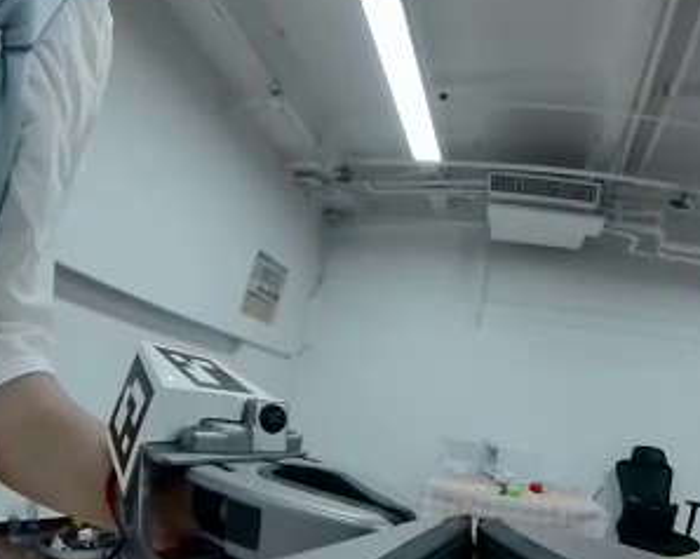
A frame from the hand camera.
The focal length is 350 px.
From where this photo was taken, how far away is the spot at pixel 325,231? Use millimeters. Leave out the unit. 3975
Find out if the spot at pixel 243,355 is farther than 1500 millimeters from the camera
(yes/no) yes
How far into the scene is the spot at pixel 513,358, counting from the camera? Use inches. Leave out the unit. 109.1
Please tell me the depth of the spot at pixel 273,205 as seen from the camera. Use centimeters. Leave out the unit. 327.1
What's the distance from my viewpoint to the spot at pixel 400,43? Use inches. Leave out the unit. 68.1
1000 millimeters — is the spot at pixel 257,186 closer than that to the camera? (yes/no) no
